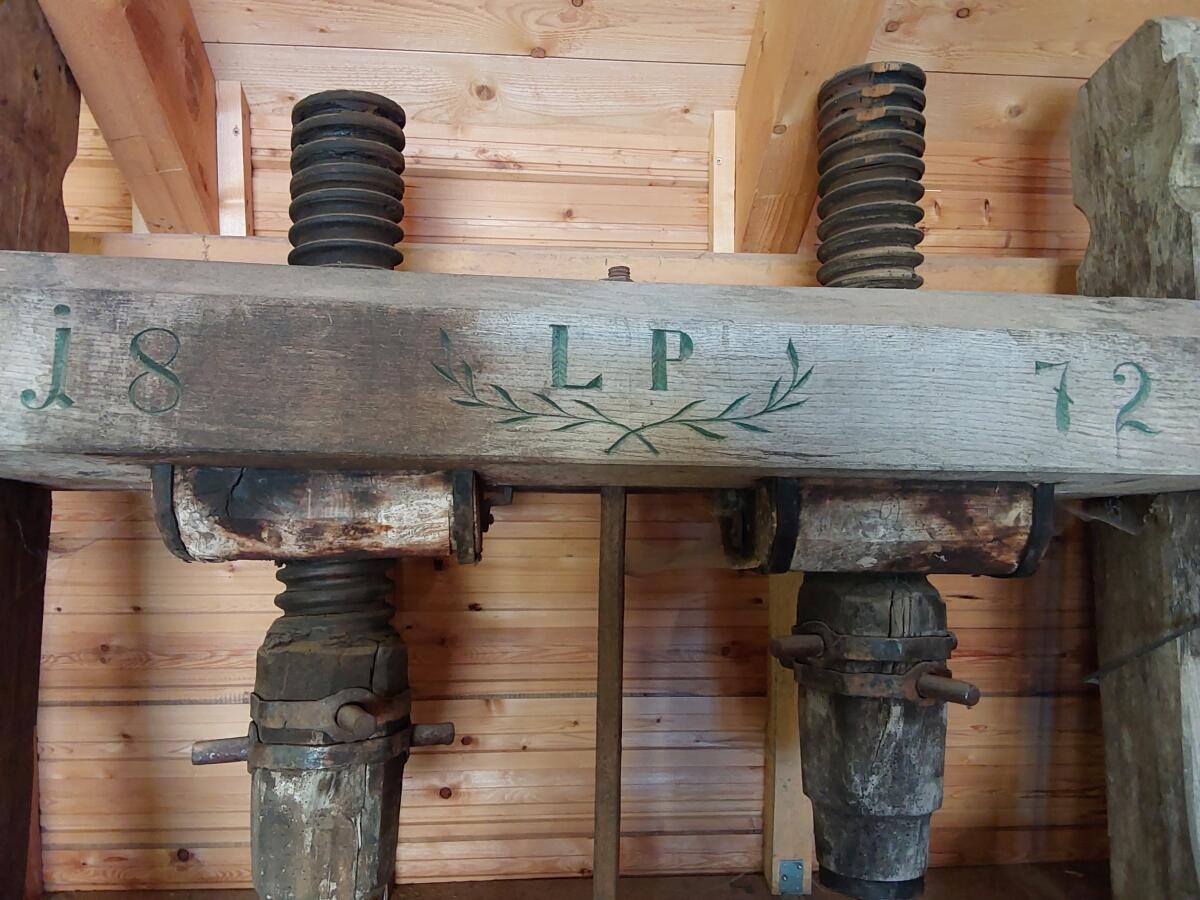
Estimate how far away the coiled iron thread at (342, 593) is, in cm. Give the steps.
Edge pixels: (276, 578), (395, 581)
Physical span ≈ 14.9 cm
Apparent span = √((395 − 276)² + (581 − 578)²) = 119 px
Focal length ≈ 970 px
Depth = focal length × physical span / apparent span = 970 × 14.9 / 119 = 121.5 cm
